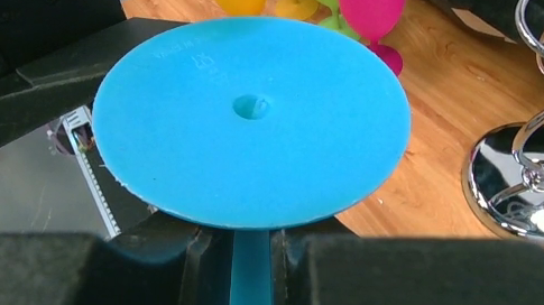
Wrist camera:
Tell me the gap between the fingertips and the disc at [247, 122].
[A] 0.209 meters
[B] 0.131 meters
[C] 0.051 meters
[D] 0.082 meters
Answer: C
